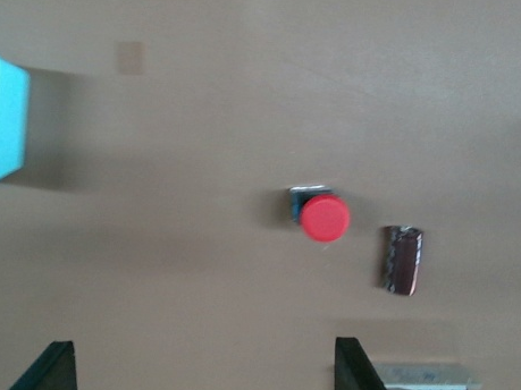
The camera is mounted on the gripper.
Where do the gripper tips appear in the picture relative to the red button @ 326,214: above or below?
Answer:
below
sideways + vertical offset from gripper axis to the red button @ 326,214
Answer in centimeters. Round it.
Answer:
right: 8, then up: 2
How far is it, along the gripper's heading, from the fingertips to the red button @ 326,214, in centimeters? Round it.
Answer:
18
